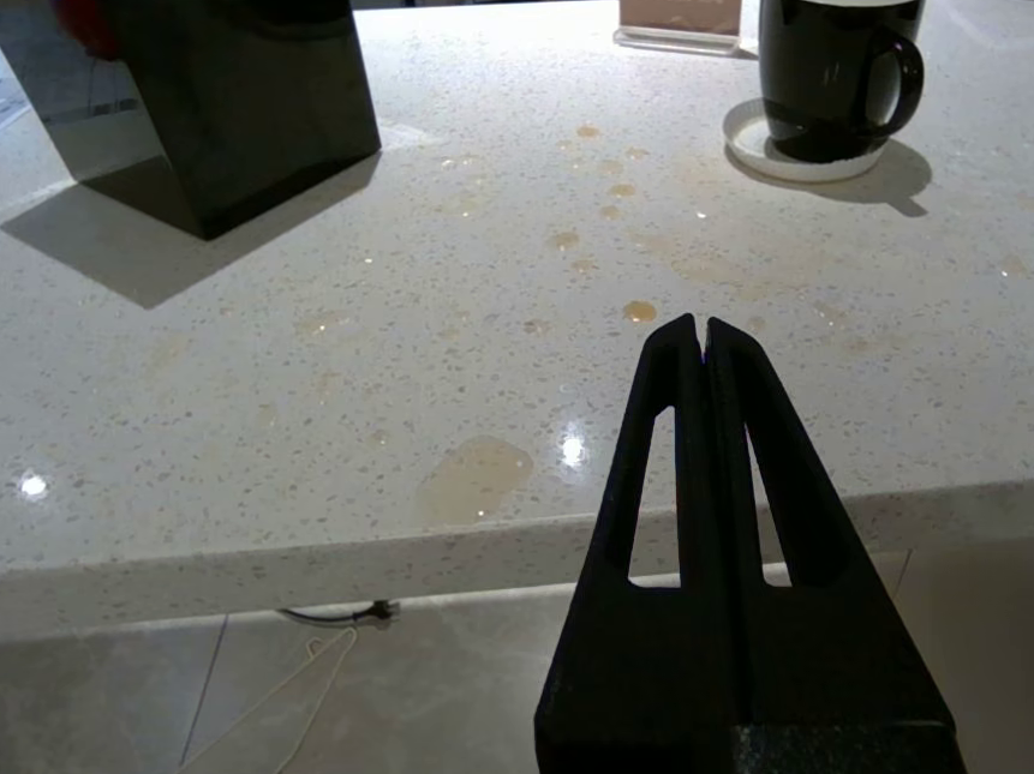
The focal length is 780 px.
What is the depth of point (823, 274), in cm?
40.0
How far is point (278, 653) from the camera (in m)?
1.194
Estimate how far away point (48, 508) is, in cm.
29.3
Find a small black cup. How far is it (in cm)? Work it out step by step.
Location: (843, 5)
Endpoints: (760, 60), (921, 60)
Apparent size = 921 - 760 = 161 px
Physical size ≈ 9.3 cm
Distance = focal length · physical size / apparent size = 780 · 9.3 / 161 = 45.1 cm
